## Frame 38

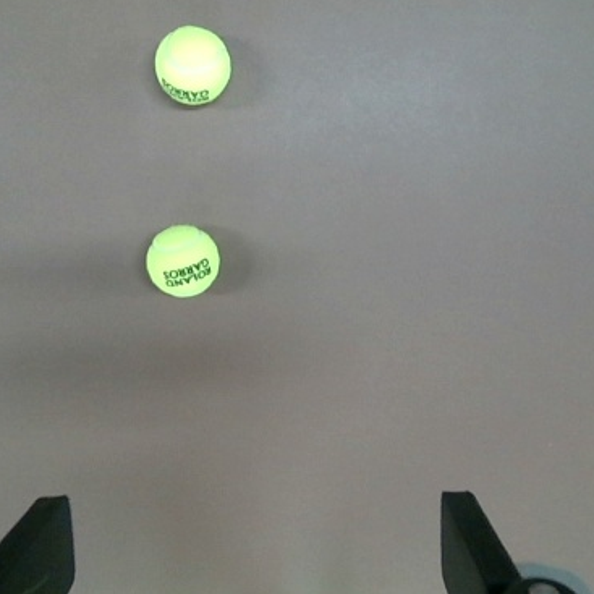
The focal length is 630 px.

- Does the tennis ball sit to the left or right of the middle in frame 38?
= left
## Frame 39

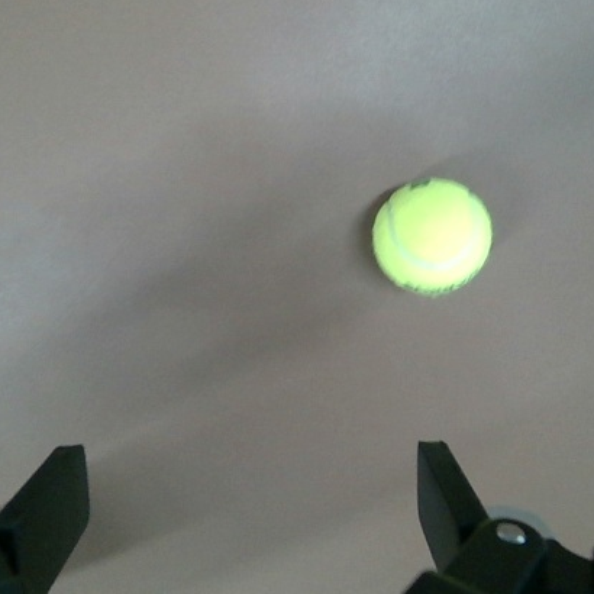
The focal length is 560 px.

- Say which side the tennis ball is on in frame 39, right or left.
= right
